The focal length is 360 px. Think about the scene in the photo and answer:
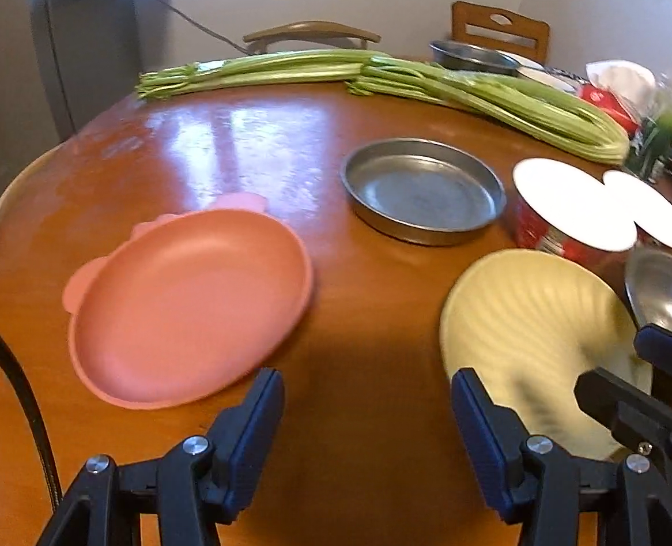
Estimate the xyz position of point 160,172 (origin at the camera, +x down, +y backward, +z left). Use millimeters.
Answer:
(-105, -328, 185)

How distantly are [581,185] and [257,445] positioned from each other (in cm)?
29.9

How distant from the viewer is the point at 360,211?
0.265 metres

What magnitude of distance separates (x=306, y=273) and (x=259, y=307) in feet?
0.116

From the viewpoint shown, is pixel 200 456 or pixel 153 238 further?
pixel 153 238

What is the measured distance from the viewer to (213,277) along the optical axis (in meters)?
0.221

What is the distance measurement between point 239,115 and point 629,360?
18.85 inches

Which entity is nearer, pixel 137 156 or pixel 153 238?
pixel 153 238

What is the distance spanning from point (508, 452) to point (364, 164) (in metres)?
0.284

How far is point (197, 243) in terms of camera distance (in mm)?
234

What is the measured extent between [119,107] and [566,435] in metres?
0.714

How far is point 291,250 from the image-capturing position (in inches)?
8.53

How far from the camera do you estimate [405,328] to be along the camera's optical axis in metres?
0.208

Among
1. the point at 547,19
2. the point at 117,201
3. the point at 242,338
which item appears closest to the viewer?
the point at 242,338

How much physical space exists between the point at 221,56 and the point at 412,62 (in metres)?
1.050

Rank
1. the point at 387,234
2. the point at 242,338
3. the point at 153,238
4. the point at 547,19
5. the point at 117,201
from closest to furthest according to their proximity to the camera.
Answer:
the point at 242,338 < the point at 153,238 < the point at 387,234 < the point at 117,201 < the point at 547,19

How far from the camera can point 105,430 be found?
6.18 inches

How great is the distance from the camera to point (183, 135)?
15.08 inches

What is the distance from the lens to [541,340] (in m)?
0.192

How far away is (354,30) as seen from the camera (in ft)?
3.475

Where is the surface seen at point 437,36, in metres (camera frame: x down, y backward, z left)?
(-0.974, -1.171, -0.386)

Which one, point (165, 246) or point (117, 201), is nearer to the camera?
point (165, 246)

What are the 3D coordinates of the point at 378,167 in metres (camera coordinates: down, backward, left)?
(-0.099, -0.320, -0.039)
